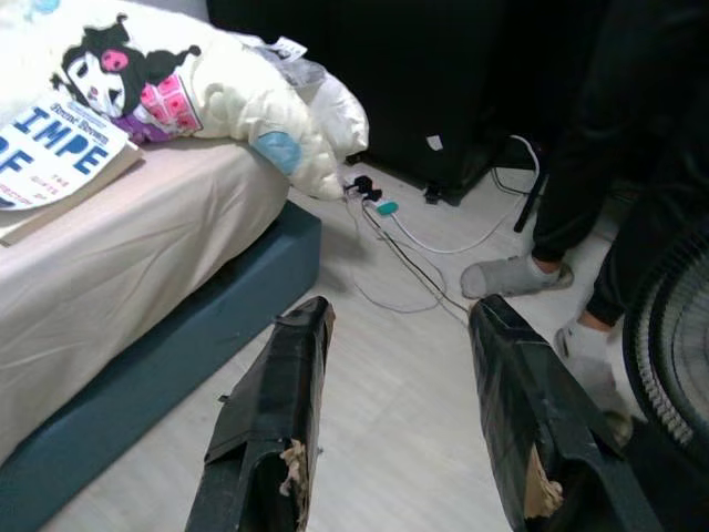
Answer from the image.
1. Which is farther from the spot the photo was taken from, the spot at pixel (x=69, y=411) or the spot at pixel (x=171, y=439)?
The spot at pixel (x=171, y=439)
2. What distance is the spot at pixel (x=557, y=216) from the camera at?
~37.9 in
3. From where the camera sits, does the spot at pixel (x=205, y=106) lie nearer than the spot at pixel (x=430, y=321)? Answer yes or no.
Yes
